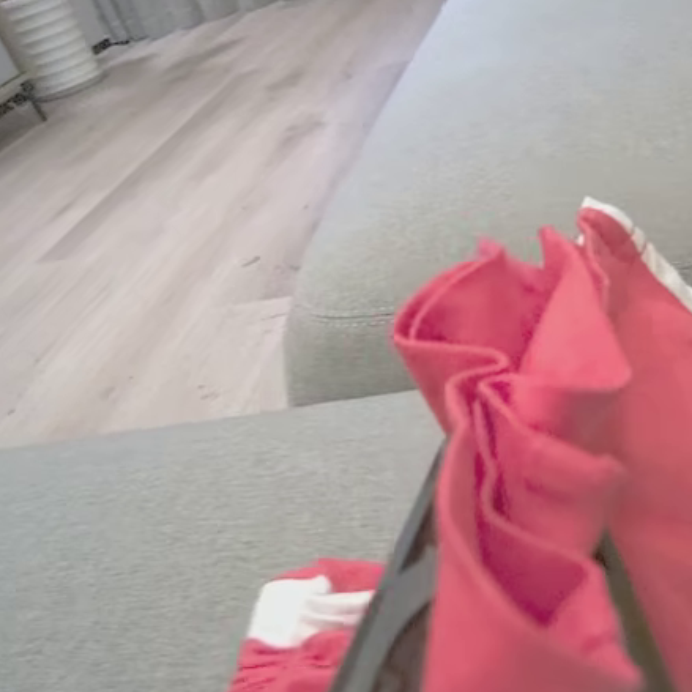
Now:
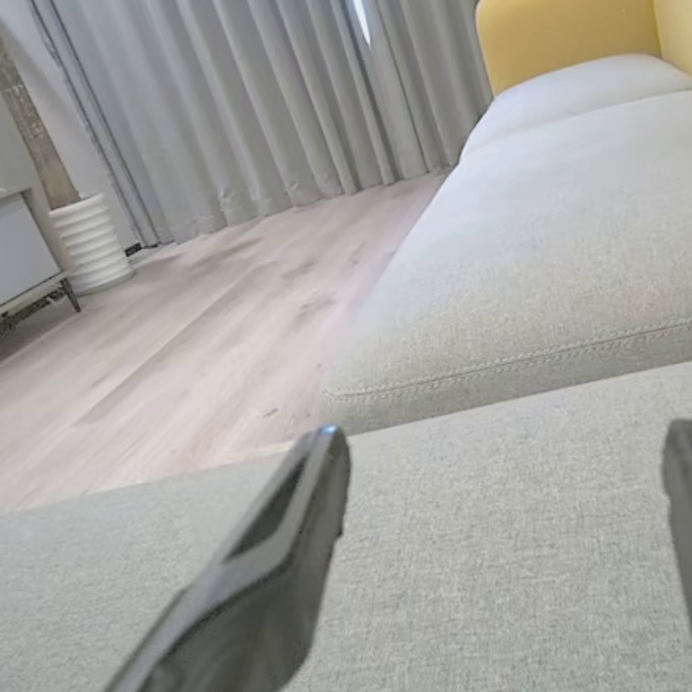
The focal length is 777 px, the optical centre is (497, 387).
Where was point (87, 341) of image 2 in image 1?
[54, 156]
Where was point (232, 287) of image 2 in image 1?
[210, 99]
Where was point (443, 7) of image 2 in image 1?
out of view
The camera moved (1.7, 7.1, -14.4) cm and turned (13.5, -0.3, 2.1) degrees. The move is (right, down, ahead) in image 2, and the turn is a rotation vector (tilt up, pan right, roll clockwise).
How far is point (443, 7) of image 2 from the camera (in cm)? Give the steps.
Same point in image 1: out of view, so can't triangulate
Depth ~ 341.3 cm
